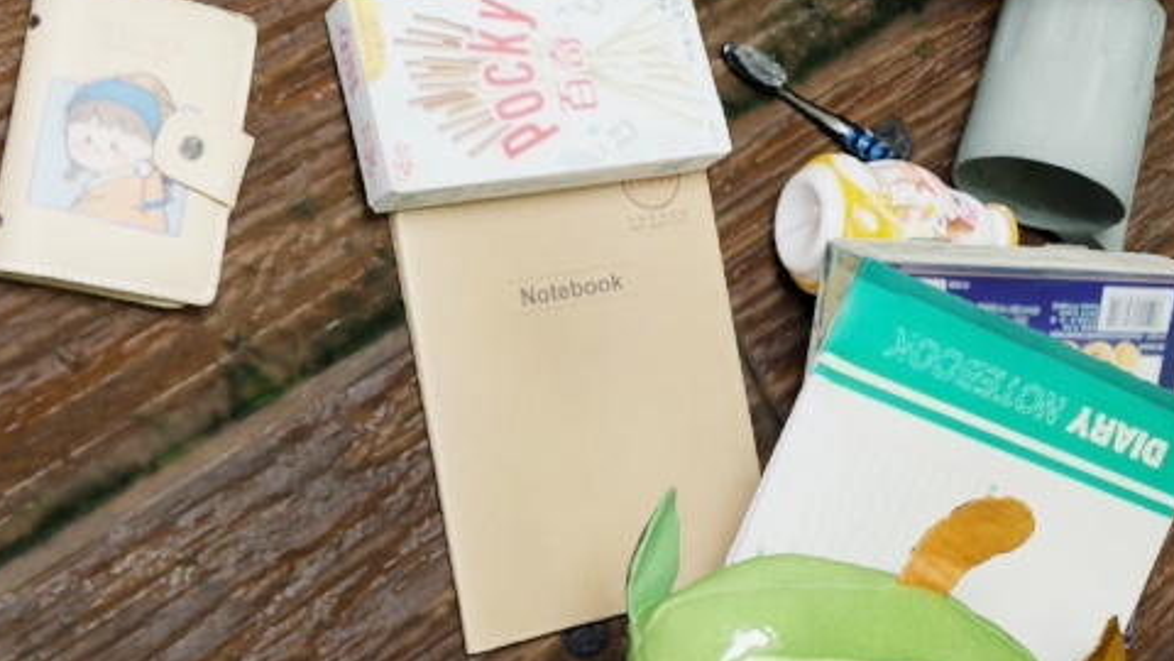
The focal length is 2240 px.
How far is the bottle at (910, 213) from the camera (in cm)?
100.2
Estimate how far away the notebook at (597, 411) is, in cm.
93.4
